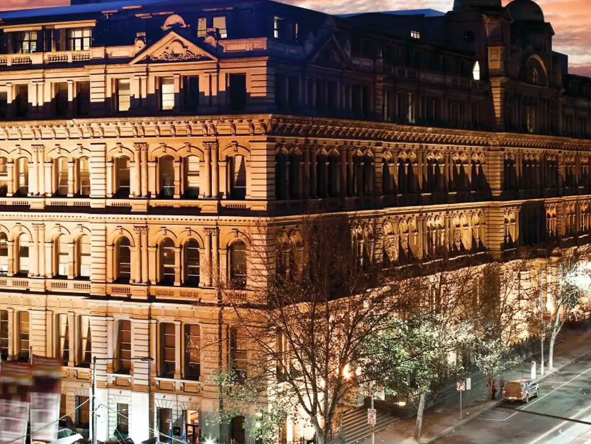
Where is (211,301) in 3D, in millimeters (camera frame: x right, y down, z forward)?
(-5181, 4903, 69737)

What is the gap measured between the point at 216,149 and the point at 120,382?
16.1 m

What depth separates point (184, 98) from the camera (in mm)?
71173

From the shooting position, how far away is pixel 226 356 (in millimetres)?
69507

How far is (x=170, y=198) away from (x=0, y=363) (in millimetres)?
24008

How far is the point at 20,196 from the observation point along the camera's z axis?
253 ft

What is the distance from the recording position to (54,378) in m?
50.8

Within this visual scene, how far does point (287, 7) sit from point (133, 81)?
36.1 ft

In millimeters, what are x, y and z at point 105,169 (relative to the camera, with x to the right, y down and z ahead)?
(-12464, -3398, 73488)

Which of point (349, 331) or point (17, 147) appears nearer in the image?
point (349, 331)

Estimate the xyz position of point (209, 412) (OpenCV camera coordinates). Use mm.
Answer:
(-5273, 11592, 69412)

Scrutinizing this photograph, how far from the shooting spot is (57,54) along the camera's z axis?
7498 centimetres

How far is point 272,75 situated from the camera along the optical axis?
68.6 m

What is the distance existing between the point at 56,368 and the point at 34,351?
86.1 ft

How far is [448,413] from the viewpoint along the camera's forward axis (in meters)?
81.1

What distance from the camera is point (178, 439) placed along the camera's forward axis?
6441 centimetres

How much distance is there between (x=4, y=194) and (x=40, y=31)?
11592 mm

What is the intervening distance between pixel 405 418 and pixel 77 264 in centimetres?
2495

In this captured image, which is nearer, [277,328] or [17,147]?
[277,328]

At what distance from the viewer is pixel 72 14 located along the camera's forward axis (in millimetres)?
77130
